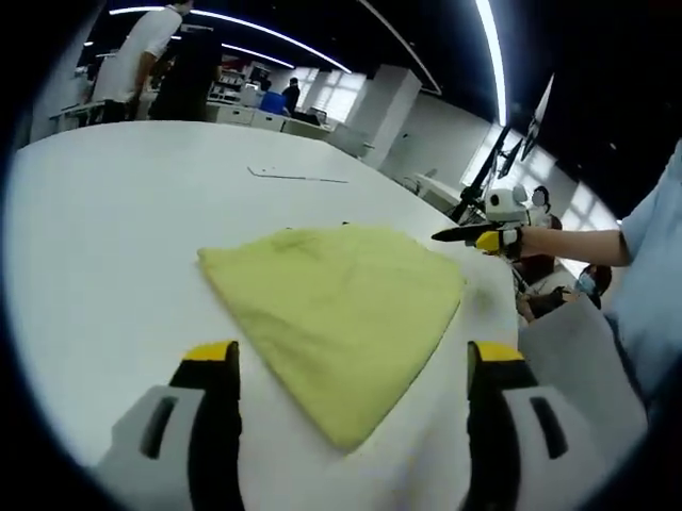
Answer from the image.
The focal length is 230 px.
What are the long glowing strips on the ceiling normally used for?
They are normally used to light up the room.

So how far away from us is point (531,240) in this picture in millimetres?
approx. 319 mm

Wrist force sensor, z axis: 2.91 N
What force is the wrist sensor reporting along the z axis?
The wrist sensor is reporting 2.91 N along the z axis.

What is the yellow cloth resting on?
The yellow cloth is resting on a white table.

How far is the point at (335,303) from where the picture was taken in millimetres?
approx. 211 mm

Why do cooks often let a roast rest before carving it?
Resting helps the meat hold on to its juices when it is cut.

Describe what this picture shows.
A wide-angle view from a gripper shows a yellow cloth lying on a white table, with people and desks in the room behind it.

